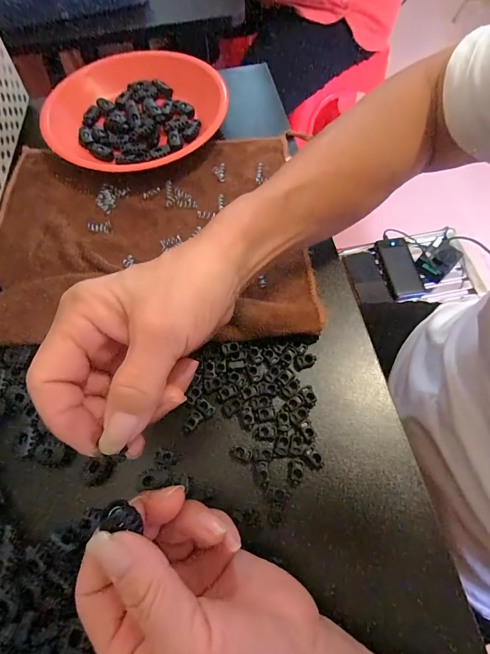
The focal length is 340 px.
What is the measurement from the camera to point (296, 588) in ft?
0.58

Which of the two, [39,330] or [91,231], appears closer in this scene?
[39,330]

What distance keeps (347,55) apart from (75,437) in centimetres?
102.4

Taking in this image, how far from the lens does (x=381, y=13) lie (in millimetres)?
771

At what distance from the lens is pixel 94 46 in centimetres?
52.1

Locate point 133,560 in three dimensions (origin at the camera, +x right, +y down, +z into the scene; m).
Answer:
(-0.046, 0.097, 0.143)

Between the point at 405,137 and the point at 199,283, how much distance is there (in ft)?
0.69

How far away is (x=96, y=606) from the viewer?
147mm

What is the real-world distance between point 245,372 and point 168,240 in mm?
145

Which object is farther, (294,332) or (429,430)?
(429,430)

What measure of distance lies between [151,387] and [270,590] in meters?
0.12

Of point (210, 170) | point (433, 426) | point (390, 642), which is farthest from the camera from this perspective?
point (210, 170)

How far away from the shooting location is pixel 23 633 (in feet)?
0.61

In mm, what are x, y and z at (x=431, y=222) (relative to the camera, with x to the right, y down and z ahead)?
(461, -258, 847)

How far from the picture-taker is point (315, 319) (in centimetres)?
26.1

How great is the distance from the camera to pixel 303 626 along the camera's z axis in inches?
6.13

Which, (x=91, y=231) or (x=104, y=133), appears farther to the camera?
(x=104, y=133)

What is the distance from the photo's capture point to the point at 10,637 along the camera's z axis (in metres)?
0.18

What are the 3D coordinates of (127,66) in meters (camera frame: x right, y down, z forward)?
(-0.139, -0.307, 0.404)

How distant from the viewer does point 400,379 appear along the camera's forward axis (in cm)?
39.0

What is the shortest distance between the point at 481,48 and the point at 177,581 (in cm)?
34.2

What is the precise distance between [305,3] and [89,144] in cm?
70.0

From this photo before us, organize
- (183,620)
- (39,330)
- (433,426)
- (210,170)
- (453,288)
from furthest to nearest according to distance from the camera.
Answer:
1. (453,288)
2. (210,170)
3. (433,426)
4. (39,330)
5. (183,620)
